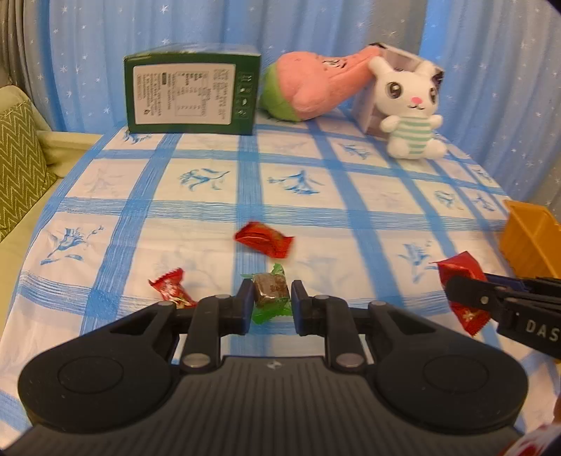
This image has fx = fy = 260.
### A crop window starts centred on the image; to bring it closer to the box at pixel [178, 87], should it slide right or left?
left

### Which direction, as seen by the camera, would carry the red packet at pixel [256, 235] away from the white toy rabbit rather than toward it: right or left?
left

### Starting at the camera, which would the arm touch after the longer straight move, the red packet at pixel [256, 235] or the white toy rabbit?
the white toy rabbit

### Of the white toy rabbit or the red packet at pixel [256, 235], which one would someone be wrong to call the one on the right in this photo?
the red packet

